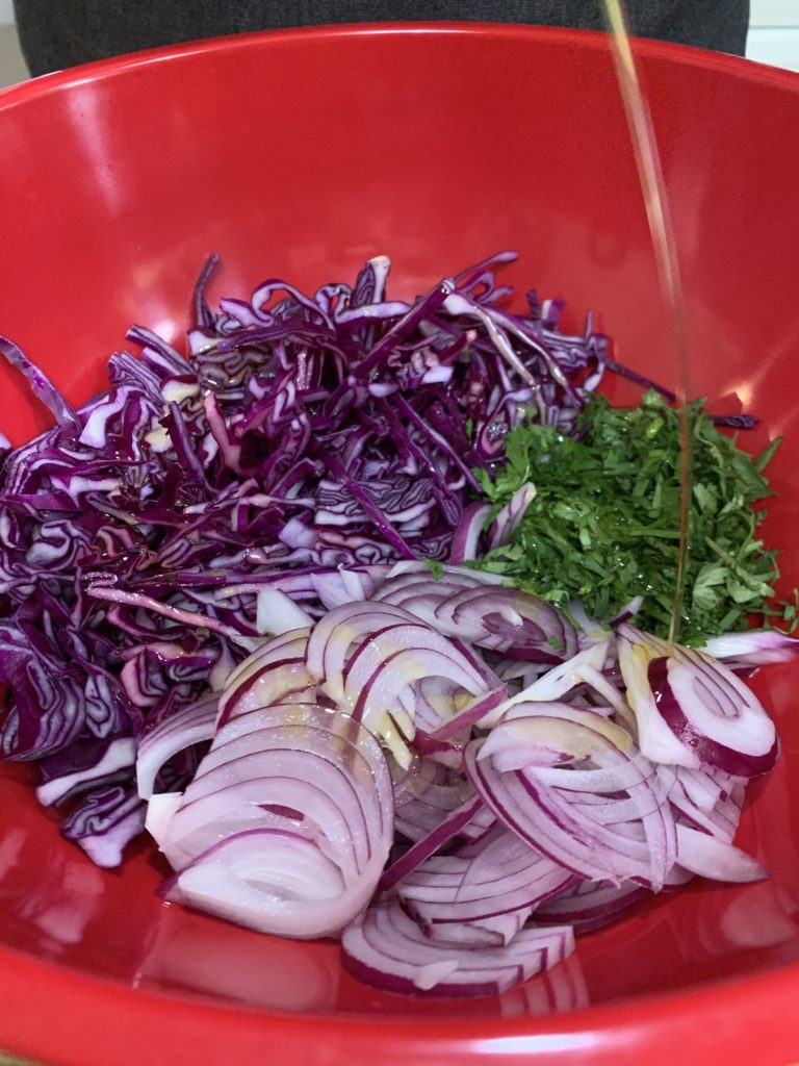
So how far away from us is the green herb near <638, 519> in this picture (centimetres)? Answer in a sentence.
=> The camera sees the green herb near <638, 519> at a depth of 38.9 centimetres.
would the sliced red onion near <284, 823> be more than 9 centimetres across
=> no
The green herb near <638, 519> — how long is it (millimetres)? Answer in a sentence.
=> A ruler laid along the green herb near <638, 519> would read about 112 millimetres.
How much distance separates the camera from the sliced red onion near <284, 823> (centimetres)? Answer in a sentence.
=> Measured from the camera, the sliced red onion near <284, 823> is 30.5 centimetres away.
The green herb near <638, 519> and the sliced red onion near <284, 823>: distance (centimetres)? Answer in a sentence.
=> The direct distance between the green herb near <638, 519> and the sliced red onion near <284, 823> works out to 15.8 centimetres.
